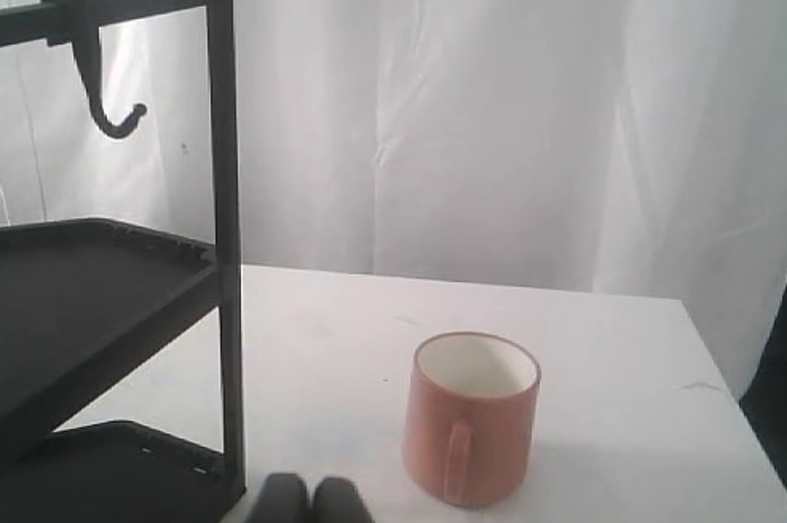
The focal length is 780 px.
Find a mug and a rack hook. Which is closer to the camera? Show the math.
Mug: pixel (473, 399), depth ≈ 47.6 cm
Rack hook: pixel (75, 7), depth ≈ 28.9 cm
Depths: 28.9 < 47.6
Closer to the camera: rack hook
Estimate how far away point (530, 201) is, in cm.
85.2
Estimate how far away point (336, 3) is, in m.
0.777
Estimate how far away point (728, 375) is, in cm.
90.1
